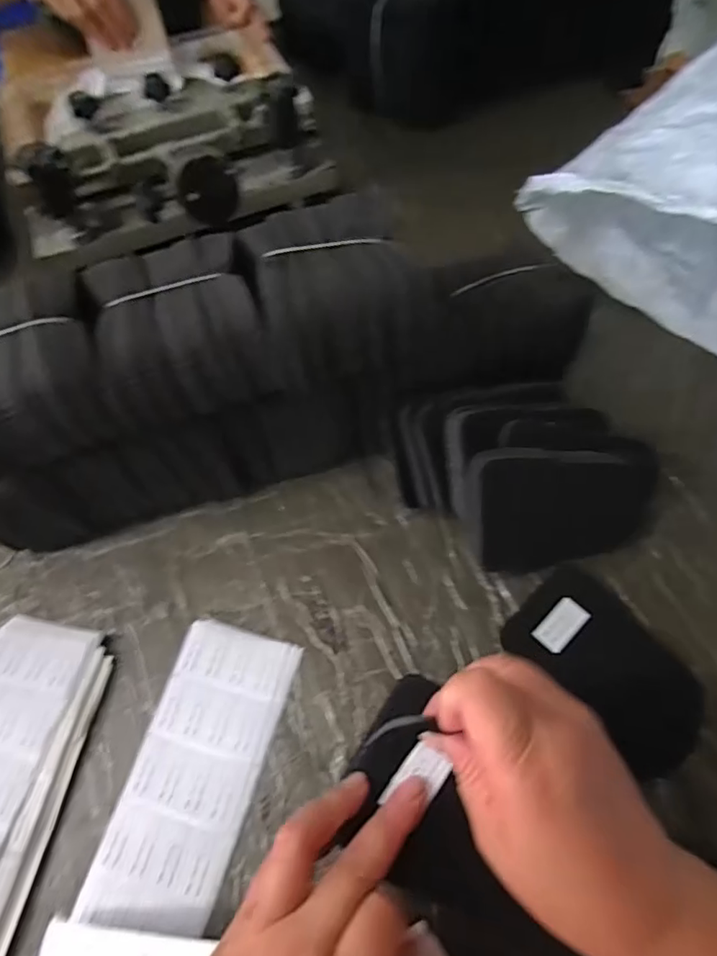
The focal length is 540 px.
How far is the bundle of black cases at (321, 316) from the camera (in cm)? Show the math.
Edge pixels: (323, 203), (355, 458)
Real size ≈ 22.0 cm
Apparent size = √((355 − 323)² + (458 − 203)²) = 257 px
Depth = focal length × real size ÷ apparent size = 540 × 22.0 ÷ 257 = 46.2 cm
